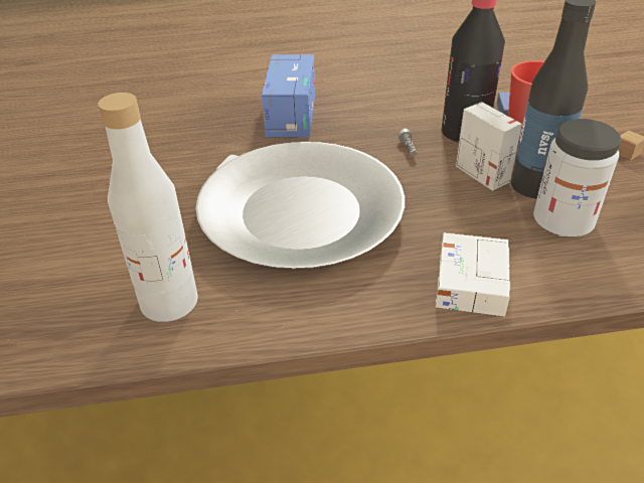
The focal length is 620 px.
The depth gap between the bottle located at (146, 215) and the farther point at (335, 249) is one hundred fifty-one millimetres.
Relative to the camera, the plate located at (300, 204) sits at a depth of seven hundred sixty-seven millimetres.
The range from the camera to the bolt located at (407, 139) is eight hundred fifty-seven millimetres.
